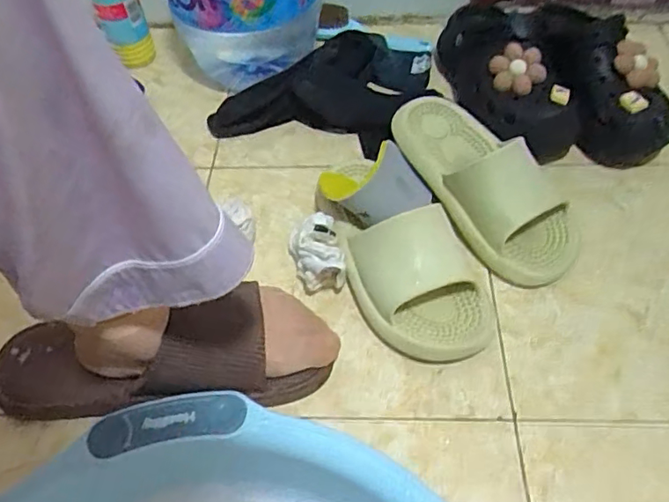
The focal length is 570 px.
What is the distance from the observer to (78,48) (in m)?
0.233

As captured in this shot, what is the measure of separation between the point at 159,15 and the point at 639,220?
0.707m

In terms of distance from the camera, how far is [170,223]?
0.307m

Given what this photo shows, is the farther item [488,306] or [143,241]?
[488,306]

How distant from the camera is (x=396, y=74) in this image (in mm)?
746

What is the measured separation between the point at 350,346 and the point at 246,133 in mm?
331

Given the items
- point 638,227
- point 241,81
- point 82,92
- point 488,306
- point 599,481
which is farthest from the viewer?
point 241,81

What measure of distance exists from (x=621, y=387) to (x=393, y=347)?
0.195 meters

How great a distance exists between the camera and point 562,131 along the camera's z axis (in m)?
0.613

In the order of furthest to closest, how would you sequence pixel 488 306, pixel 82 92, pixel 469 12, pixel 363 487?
pixel 469 12 → pixel 488 306 → pixel 363 487 → pixel 82 92

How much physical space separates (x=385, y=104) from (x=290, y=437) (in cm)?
48.3

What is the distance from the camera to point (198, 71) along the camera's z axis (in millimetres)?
785

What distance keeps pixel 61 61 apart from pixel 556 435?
1.431ft

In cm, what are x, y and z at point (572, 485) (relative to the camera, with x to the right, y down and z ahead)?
(18.4, 18.1, 43.6)

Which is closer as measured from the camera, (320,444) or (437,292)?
(320,444)

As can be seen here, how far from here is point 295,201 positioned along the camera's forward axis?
0.646 m

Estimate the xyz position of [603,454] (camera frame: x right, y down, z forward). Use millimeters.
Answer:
(213, 161, 448)

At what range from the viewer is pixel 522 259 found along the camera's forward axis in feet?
1.788

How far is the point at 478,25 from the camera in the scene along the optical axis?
2.267 feet

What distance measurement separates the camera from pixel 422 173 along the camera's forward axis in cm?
60.5

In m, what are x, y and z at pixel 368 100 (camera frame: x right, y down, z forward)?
(0.043, -0.192, 0.723)

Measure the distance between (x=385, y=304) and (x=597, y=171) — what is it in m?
0.298

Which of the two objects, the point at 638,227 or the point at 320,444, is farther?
the point at 638,227
